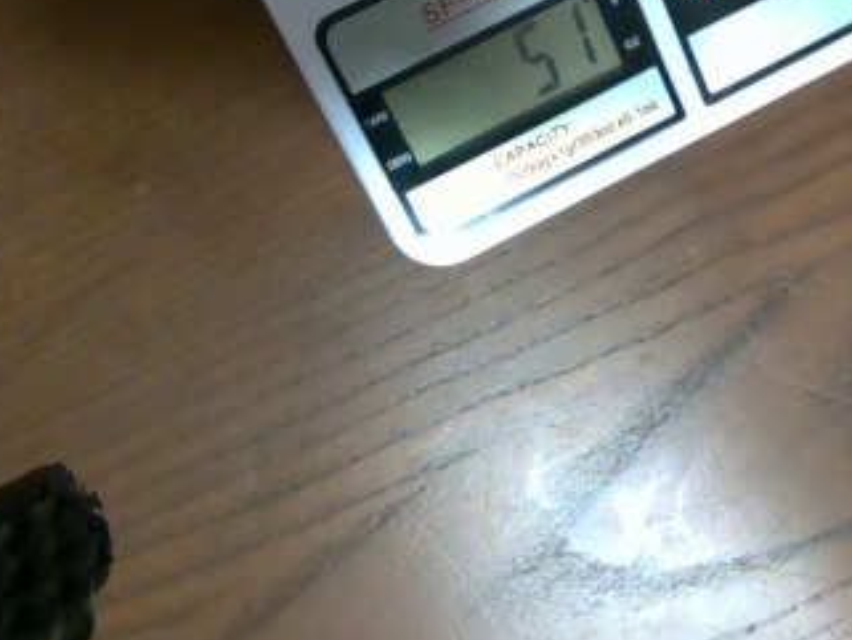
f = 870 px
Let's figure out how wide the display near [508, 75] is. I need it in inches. 0.7
